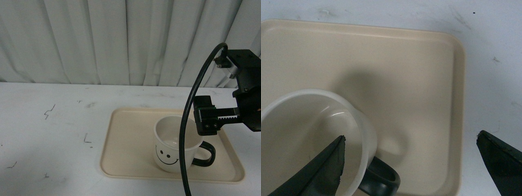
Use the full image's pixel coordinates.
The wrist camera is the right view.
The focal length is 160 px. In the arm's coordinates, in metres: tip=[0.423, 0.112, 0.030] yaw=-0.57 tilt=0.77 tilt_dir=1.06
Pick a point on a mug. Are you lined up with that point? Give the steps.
Mug: at (306, 135)
Where the gripper would land if lowered vertically: (402, 138)
Error right in the image ≈ -0.111 m
Error up in the image ≈ 0.001 m
Image right, in the arm's axes = (cos(yaw), sin(yaw)) = (cos(-0.57), sin(-0.57)) = (0.842, -0.540)
Image up, in the arm's axes = (-sin(yaw), cos(yaw)) = (0.540, 0.842)
Move = error right × image right + error up × image up = -0.111 × (0.842, -0.540) + 0.001 × (0.540, 0.842) = (-0.093, 0.061) m
Target = tip + move = (0.423, 0.112) + (-0.093, 0.061) = (0.330, 0.173) m
Length of the move = √((-0.093)² + 0.061²) = 0.111 m
Lined up (within 0.02 m)? 0.111 ≥ 0.02, so no
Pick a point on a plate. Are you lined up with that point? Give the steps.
Plate: at (423, 82)
Where the gripper would land if lowered vertically: (402, 138)
Error right in the image ≈ 0.029 m
Error up in the image ≈ 0.074 m
Image right, in the arm's axes = (cos(yaw), sin(yaw)) = (cos(-0.57), sin(-0.57)) = (0.842, -0.540)
Image up, in the arm's axes = (-sin(yaw), cos(yaw)) = (0.540, 0.842)
Move = error right × image right + error up × image up = 0.029 × (0.842, -0.540) + 0.074 × (0.540, 0.842) = (0.064, 0.047) m
Target = tip + move = (0.423, 0.112) + (0.064, 0.047) = (0.487, 0.159) m
Length of the move = √(0.064² + 0.047²) = 0.079 m
Lined up (within 0.02 m)? 0.079 ≥ 0.02, so no
